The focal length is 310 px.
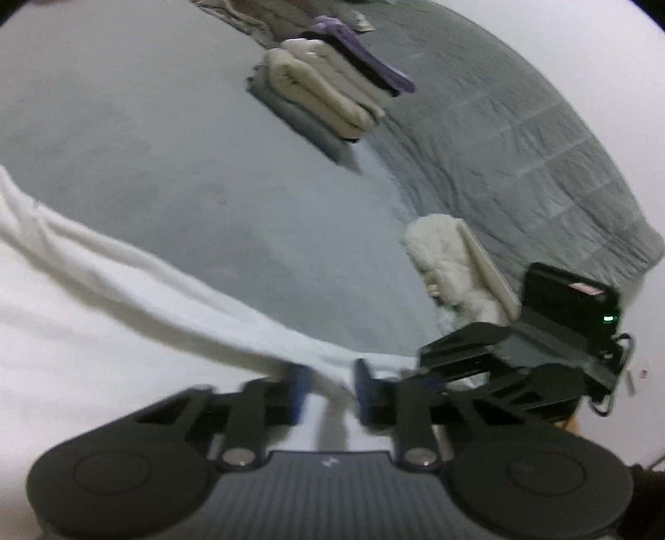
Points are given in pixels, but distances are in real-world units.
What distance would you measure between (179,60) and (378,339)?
37.7cm

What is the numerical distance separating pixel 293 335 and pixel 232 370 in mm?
43

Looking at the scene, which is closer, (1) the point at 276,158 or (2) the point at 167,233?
(2) the point at 167,233

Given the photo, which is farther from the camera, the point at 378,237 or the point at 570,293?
the point at 378,237

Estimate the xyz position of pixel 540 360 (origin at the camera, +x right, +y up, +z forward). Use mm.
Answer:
(143, -47, 175)

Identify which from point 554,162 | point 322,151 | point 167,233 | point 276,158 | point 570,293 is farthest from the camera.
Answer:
point 554,162

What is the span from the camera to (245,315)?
0.465 ft

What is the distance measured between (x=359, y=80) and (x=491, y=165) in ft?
1.532

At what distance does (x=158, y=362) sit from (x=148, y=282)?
0.112 feet

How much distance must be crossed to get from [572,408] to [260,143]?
34.8cm

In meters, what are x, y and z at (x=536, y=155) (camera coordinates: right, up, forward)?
(0.556, 0.373, 0.649)

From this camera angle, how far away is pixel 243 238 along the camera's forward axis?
0.603 feet

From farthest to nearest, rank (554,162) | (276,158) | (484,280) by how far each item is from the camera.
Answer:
(554,162) → (484,280) → (276,158)

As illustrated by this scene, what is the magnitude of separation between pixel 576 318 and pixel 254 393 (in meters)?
0.216

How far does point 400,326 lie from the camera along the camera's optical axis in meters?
0.298

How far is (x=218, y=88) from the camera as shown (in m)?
0.291

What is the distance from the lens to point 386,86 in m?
0.421

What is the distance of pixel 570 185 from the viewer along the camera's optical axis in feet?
2.004

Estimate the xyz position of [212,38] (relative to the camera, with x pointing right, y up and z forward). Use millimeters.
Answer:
(-224, 477, 406)

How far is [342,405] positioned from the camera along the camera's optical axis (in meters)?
0.155

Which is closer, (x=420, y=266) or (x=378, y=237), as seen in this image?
(x=378, y=237)

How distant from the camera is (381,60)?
0.376 m

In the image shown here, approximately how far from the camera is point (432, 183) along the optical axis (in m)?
0.743
